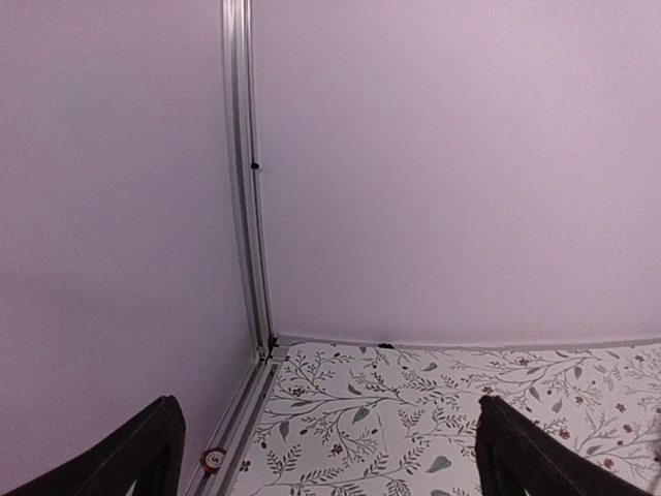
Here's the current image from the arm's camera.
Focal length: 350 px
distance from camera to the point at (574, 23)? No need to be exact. around 0.33 meters
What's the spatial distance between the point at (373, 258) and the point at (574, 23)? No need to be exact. around 0.45 meters
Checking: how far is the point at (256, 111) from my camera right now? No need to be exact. around 0.45 meters
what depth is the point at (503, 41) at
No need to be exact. around 0.36 meters
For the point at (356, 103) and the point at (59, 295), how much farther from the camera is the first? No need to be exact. around 0.24 meters
